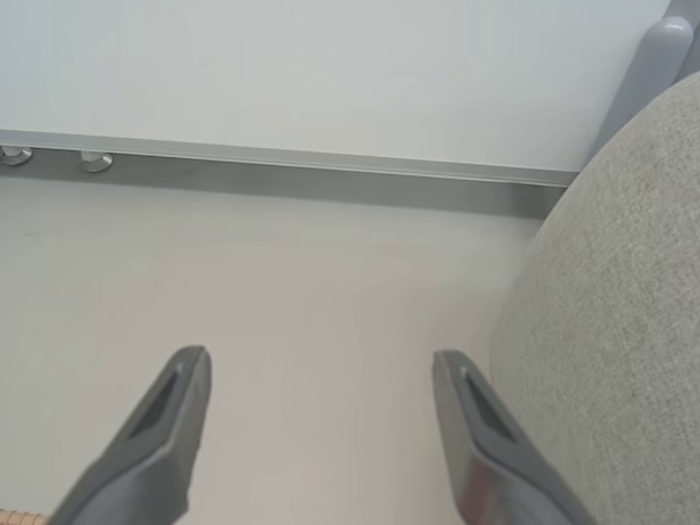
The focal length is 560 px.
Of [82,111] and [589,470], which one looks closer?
[589,470]

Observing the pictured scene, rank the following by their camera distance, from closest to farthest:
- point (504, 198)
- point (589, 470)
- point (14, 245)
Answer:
point (589, 470) → point (14, 245) → point (504, 198)

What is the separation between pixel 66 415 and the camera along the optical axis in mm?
426

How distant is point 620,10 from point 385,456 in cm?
39.4

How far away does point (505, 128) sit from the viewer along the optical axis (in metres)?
0.547

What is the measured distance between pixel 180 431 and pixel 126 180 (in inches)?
23.62

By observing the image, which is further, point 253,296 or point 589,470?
point 253,296

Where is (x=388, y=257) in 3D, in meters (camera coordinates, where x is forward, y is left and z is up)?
(0.576, -0.038, 0.004)

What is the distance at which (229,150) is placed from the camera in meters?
0.570

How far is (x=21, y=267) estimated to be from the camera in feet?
1.732

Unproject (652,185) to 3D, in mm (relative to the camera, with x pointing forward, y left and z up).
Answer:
(240, -121, 30)

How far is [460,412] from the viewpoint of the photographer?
0.092 m

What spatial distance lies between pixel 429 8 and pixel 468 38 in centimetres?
4.2

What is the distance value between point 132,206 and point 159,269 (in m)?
0.103

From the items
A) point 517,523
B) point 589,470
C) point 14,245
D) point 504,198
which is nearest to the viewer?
point 517,523

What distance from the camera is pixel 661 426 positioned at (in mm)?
187

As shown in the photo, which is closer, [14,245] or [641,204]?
[641,204]

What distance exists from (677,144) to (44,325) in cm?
48.7

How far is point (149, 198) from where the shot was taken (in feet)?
2.003

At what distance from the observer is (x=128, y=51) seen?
49.7cm

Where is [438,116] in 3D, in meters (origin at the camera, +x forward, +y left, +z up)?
(0.539, -0.080, 0.133)

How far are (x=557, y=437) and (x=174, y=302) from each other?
37.2cm

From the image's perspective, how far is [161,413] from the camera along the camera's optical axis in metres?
0.091
